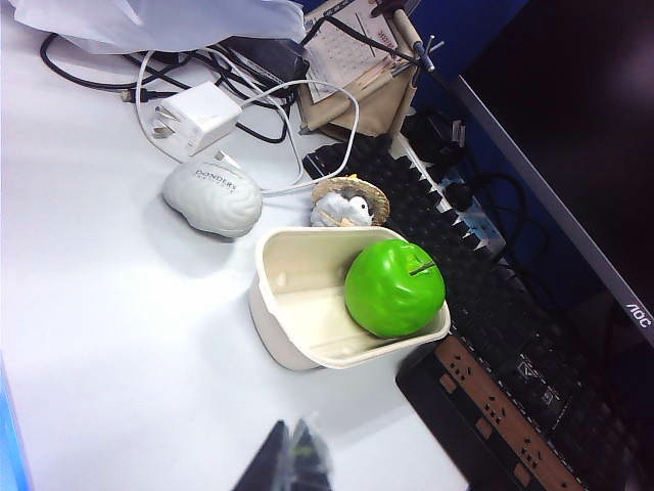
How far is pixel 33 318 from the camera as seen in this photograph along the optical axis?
0.852ft

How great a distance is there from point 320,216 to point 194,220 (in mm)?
115

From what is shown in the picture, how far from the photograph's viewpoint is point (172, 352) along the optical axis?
0.966ft

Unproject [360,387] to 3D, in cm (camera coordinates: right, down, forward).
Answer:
(2.2, 11.3, 36.7)

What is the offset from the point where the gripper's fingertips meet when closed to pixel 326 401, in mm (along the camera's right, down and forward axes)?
(4, 78, 244)

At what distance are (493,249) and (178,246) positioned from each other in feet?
1.289

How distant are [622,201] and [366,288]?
0.827 feet

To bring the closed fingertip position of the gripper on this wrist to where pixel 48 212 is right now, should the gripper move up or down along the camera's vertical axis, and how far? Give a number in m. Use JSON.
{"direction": "up", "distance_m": 0.058}

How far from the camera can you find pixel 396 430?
36.2 cm

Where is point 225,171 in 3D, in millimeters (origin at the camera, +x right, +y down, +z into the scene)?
(-81, -55, 352)

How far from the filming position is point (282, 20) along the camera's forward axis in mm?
549

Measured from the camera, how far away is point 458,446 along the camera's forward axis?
369 millimetres

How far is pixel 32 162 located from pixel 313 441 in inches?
10.59

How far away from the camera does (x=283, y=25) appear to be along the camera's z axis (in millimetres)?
542

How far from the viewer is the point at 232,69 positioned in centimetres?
52.2

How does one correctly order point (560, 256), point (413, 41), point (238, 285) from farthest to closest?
point (560, 256)
point (413, 41)
point (238, 285)

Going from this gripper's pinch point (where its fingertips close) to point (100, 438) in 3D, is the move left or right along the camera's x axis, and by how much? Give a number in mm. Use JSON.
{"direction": "left", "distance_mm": 112}

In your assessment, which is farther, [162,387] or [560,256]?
[560,256]

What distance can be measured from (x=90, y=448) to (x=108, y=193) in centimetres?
17.7

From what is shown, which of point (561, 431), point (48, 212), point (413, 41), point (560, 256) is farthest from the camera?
point (560, 256)

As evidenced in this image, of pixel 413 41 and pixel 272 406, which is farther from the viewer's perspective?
pixel 413 41

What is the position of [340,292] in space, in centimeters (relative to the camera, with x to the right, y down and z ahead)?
(0.7, 4.3, 41.6)

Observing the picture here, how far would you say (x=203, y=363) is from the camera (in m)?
0.303

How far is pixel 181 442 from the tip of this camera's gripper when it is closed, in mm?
202

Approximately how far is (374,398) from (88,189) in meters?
0.264

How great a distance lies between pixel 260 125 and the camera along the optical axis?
0.505m
